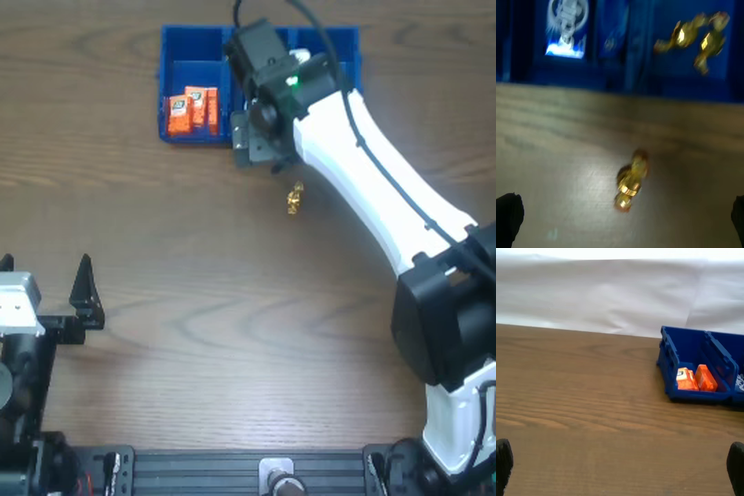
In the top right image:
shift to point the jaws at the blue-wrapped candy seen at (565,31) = left by 5.3 cm, up by 5.6 cm
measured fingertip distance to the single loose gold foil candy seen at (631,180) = 11.4 cm
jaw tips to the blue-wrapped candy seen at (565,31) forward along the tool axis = 11.9 cm
